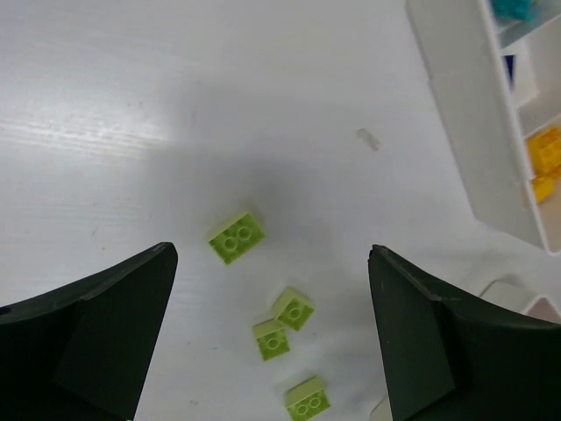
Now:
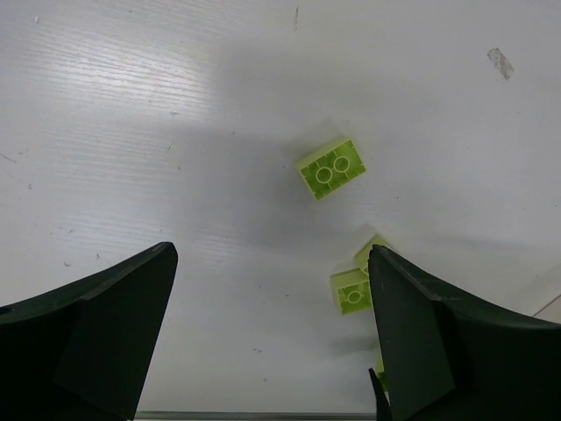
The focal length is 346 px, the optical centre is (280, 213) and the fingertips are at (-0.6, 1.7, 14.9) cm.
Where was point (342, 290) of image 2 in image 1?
[264, 338]
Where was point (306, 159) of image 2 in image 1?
[214, 231]
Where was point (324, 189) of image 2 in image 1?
[232, 256]
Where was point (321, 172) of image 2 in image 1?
[227, 241]
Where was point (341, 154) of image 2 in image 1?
[243, 225]
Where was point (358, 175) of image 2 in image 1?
[259, 241]
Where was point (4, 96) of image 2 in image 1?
out of view
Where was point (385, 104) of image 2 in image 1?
[277, 181]
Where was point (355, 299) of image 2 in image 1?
[274, 345]
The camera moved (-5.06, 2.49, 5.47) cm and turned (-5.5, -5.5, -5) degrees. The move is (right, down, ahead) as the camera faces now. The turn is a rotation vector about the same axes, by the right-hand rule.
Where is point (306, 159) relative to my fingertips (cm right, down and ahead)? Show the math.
In image 1: (214, 231)
Lens distortion: small
Corrected for the turn = (214, 231) rotated by (5.5, 5.5, 5) degrees = (248, 193)
Disparity in x = 248 - 306 = -58 px
Pixels from centre = 248 - 280 = -32 px
Depth = (focal length * move right - pixels from centre * move ahead) / disparity = (346 * (-5.06) - (-32) * 5.47) / (-58) = (-1750.76 - (-175.04)) / (-58) = -1575.72 / (-58) = 27.2 cm
Right of the camera = (x - centre x) * depth / focal length = (306 - 280) * 27.2 / 346 = 2.0 cm
Down from the camera = (y - centre y) * depth / focal length = (159 - 213) * 27.2 / 346 = -4.2 cm
From the fingertips = (right, down, depth) - fingertips = (2.0, -4.2, 27.2) - (-0.6, 1.7, 14.9) = (2.6, -5.9, 12.3) cm
Between the fingers? no
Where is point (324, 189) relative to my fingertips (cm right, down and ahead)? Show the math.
In image 1: (232, 256)
Lens distortion: small
Corrected for the turn = (232, 256) rotated by (5.5, 5.5, 5) degrees = (264, 220)
Disparity in x = 264 - 324 = -60 px
Pixels from centre = 264 - 280 = -16 px
Depth = (focal length * move right - pixels from centre * move ahead) / disparity = (346 * (-5.06) - (-16) * 5.47) / (-60) = (-1750.76 - (-87.52)) / (-60) = -1663.24 / (-60) = 27.7 cm
Right of the camera = (x - centre x) * depth / focal length = (324 - 280) * 27.7 / 346 = 3.5 cm
Down from the camera = (y - centre y) * depth / focal length = (189 - 213) * 27.7 / 346 = -1.9 cm
From the fingertips = (right, down, depth) - fingertips = (3.5, -1.9, 27.7) - (-0.6, 1.7, 14.9) = (4.1, -3.6, 12.8) cm
Between the fingers? no
